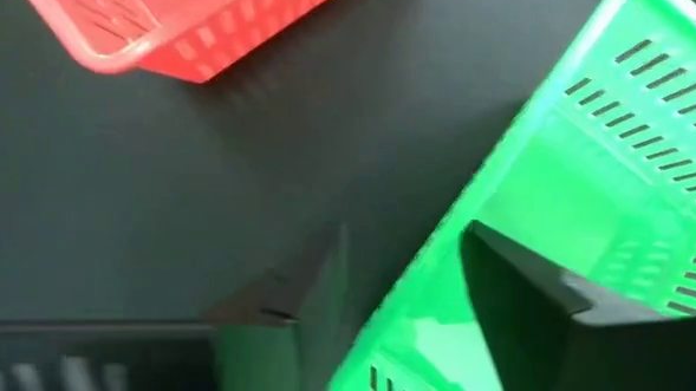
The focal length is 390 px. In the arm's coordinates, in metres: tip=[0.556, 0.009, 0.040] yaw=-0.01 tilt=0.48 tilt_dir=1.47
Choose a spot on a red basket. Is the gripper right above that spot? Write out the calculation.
Red basket: at (187, 37)
Going straight down, the gripper lands at: (399, 238)
Error right in the picture ≈ -0.061 m
Error up in the picture ≈ 0.054 m
Picture right, in the arm's axes = (cos(yaw), sin(yaw)) = (cos(-0.01), sin(-0.01)) = (1.000, -0.010)
Picture up, in the arm's axes = (-sin(yaw), cos(yaw)) = (0.010, 1.000)
Move = error right × picture right + error up × picture up = -0.061 × (1.000, -0.010) + 0.054 × (0.010, 1.000) = (-0.060, 0.055) m
Goal = tip + move = (0.556, 0.009) + (-0.060, 0.055) = (0.496, 0.064) m
Length of the move = √((-0.060)² + 0.055²) = 0.081 m
Lined up (within 0.02 m)? 0.081 ≥ 0.02, so no
